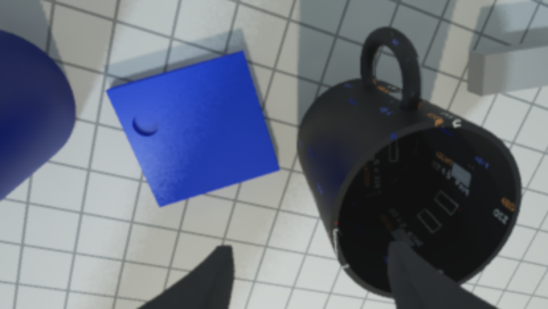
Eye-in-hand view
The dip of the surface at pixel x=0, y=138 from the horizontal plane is 90°.
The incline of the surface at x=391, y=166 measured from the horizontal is 0°.
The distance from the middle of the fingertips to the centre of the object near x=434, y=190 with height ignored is 82 millimeters.
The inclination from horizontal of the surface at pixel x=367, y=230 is 90°.
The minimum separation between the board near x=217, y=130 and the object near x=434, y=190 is 15 millimeters.
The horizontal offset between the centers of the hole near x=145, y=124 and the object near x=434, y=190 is 151 millimeters.
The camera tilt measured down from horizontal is 69°.
